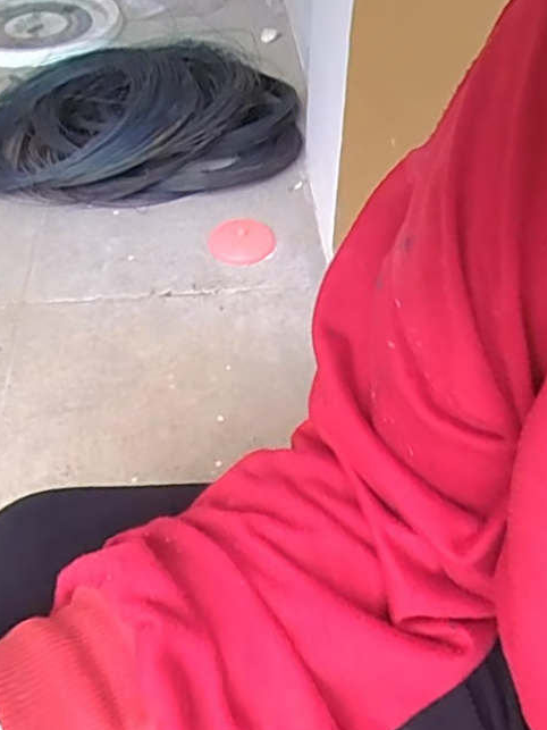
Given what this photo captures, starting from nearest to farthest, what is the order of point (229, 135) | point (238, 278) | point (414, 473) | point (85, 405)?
point (414, 473) → point (85, 405) → point (238, 278) → point (229, 135)

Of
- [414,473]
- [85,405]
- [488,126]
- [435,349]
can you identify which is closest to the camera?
[488,126]

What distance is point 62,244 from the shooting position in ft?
2.597

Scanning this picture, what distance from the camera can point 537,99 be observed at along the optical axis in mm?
198

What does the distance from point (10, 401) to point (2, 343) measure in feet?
0.245

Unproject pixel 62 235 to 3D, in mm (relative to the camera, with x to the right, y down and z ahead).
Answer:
(-251, -154, 801)

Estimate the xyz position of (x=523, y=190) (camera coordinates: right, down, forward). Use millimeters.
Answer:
(76, -53, 205)

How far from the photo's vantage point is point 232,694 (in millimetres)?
280

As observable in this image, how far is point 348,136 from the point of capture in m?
0.674

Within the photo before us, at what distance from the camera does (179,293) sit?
2.471 ft

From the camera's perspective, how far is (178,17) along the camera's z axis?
115.0 centimetres

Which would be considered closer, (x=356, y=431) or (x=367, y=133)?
(x=356, y=431)

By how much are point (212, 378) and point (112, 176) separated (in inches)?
11.79

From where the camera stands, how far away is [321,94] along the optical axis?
3.118 feet

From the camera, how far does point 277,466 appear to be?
1.104 ft

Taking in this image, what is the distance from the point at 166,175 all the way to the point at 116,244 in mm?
109

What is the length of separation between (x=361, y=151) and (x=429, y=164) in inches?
17.79

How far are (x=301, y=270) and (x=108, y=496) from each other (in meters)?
0.449

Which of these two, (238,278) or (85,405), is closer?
(85,405)

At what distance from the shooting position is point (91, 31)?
117.1 cm

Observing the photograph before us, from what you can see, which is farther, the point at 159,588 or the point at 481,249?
the point at 159,588

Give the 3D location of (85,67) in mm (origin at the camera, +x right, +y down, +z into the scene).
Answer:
(-268, -424, 944)

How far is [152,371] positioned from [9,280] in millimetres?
218
